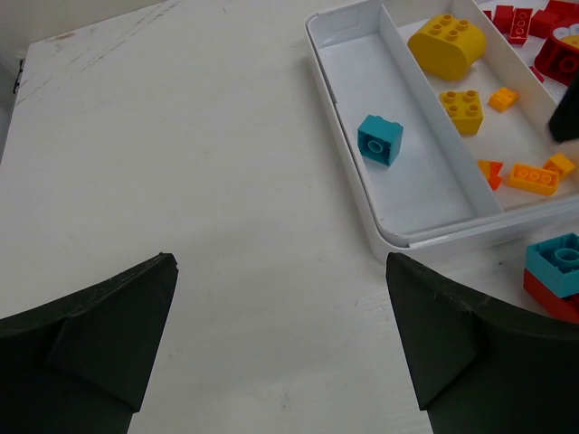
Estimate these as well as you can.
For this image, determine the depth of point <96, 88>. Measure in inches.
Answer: ~17.0 inches
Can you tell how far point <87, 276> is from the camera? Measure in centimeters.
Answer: ~31.3 centimeters
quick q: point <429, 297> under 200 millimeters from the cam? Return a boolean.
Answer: True
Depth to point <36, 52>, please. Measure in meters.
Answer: ~0.491 meters
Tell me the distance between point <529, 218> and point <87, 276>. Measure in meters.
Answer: ~0.351 meters
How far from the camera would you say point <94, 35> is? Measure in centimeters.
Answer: ~48.5 centimeters
